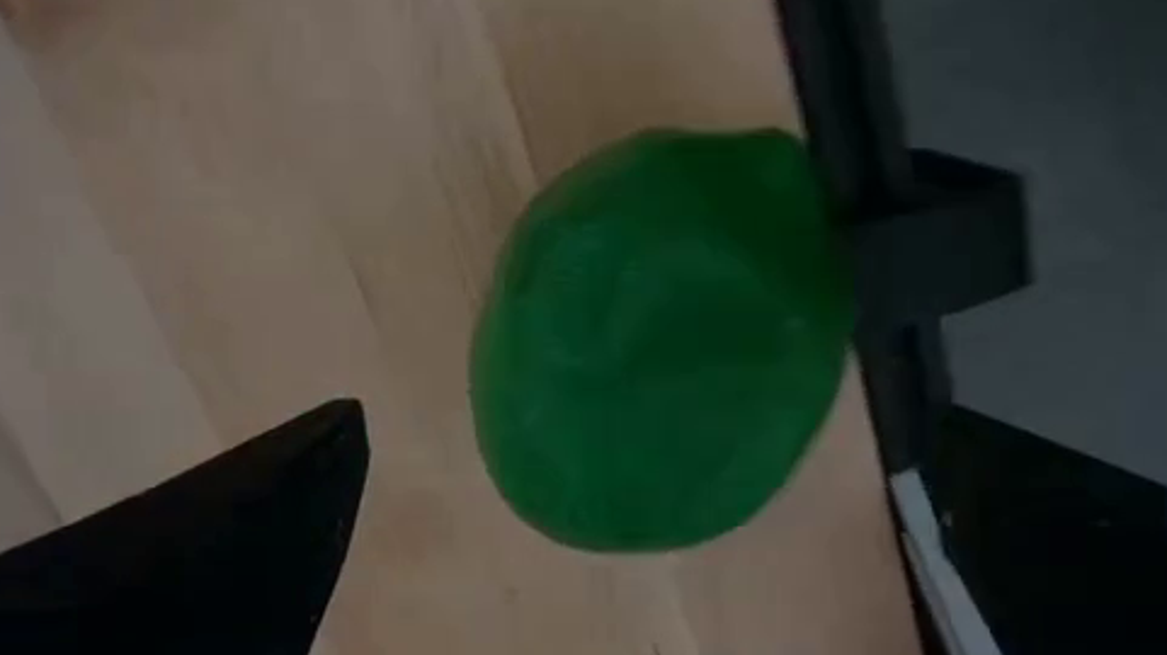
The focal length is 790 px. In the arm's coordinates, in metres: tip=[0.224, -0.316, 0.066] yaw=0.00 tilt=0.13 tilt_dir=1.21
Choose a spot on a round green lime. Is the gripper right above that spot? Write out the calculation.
Round green lime: at (665, 319)
Going straight down, the gripper lands at: (645, 402)
Gap right in the image: about 0.003 m
Gap up in the image: about 0.014 m
Image right, in the arm's axes = (cos(yaw), sin(yaw)) = (cos(0.00), sin(0.00)) = (1.000, 0.000)
Image up, in the arm's axes = (-sin(yaw), cos(yaw)) = (0.000, 1.000)
Move = gap right * image right + gap up * image up = 0.003 * (1.000, 0.000) + 0.014 * (0.000, 1.000) = (0.003, 0.014) m
New position = tip + move = (0.224, -0.316) + (0.003, 0.014) = (0.227, -0.302) m
Distance to move = sqrt(0.003^2 + 0.014^2) = 0.014 m
Lined up (within 0.02 m)? 0.014 < 0.02, so yes
